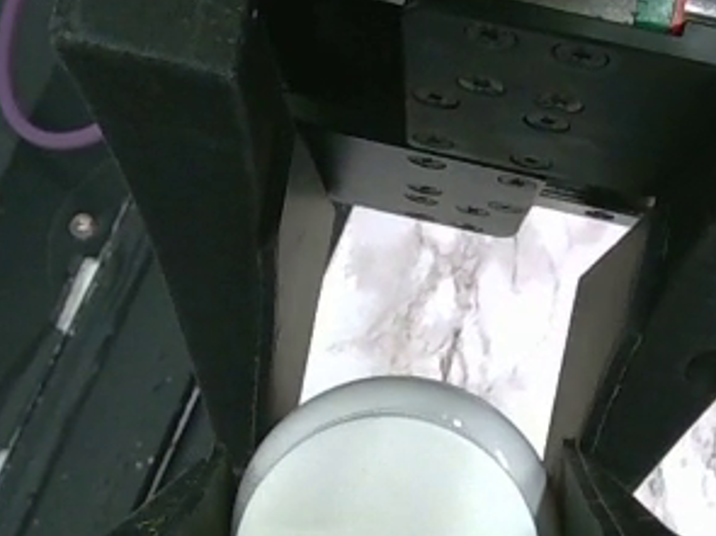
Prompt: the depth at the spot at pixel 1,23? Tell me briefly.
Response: Around 19.1 inches.

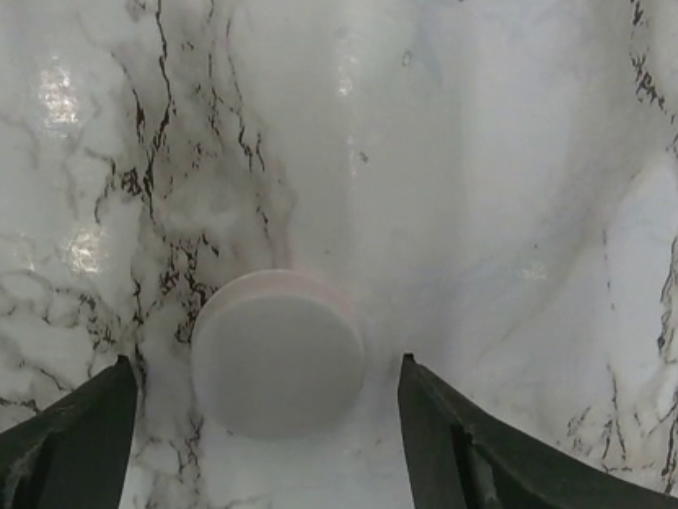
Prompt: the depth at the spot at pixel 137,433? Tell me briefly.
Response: Around 6.1 inches.

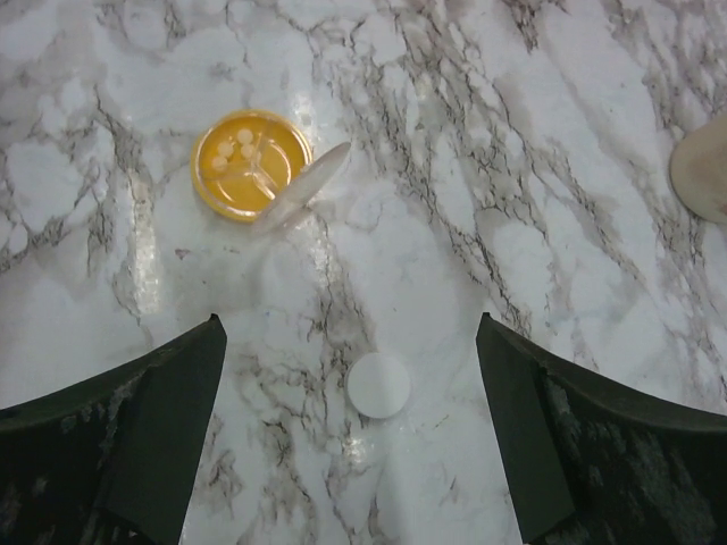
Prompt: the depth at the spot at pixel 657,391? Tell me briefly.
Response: Around 12.1 inches.

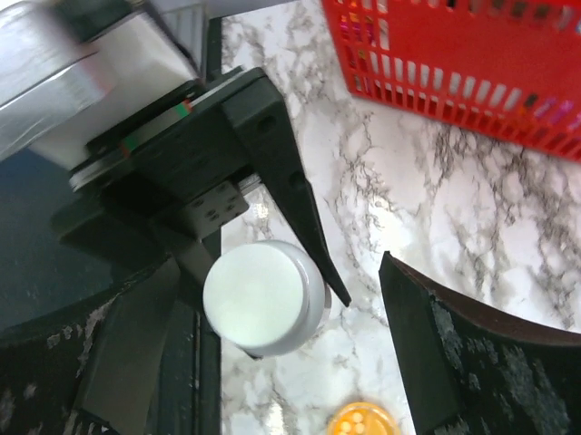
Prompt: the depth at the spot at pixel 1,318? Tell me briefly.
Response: Around 19.6 inches.

